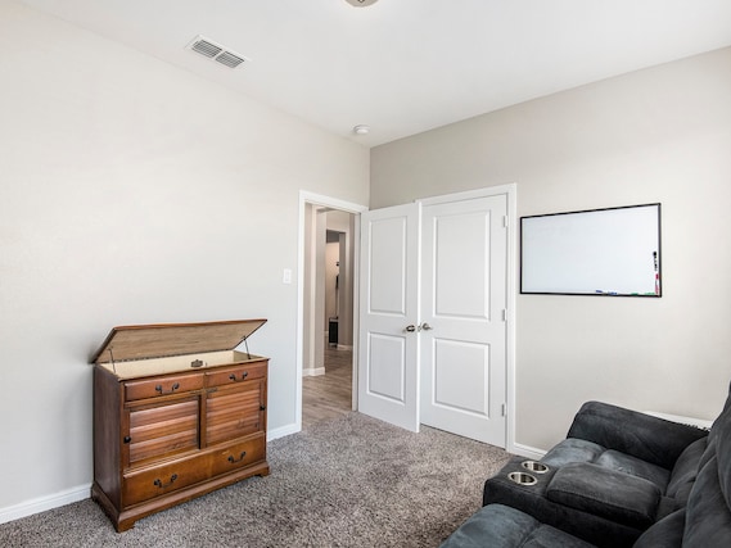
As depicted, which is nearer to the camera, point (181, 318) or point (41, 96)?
point (41, 96)

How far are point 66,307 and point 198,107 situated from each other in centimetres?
158

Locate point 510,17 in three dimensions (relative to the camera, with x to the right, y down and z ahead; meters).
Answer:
(0.79, -1.39, 2.13)

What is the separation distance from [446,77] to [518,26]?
2.06 ft

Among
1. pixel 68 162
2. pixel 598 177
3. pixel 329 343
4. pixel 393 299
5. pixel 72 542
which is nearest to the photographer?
pixel 72 542

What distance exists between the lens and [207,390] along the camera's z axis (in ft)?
7.81

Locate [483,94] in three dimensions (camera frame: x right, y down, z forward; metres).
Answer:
(0.90, -1.36, 2.99)

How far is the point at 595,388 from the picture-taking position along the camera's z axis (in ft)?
8.91

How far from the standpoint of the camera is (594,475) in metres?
1.44

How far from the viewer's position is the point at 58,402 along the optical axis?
226 cm

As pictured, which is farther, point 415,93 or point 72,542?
point 415,93

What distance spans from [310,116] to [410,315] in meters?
1.97

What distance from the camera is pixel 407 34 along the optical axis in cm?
229

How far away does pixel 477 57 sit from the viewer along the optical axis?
2504mm

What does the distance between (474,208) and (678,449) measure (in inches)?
82.7

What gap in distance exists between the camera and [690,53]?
240 cm

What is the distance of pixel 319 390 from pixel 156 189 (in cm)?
302

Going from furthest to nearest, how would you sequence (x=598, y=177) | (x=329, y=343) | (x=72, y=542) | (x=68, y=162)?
(x=329, y=343)
(x=598, y=177)
(x=68, y=162)
(x=72, y=542)

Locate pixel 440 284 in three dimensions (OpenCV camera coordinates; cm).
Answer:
(67, 9, 355)

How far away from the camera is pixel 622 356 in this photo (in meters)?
2.62

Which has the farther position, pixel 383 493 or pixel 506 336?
pixel 506 336

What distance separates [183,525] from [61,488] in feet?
2.61

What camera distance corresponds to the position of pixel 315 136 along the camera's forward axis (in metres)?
3.65
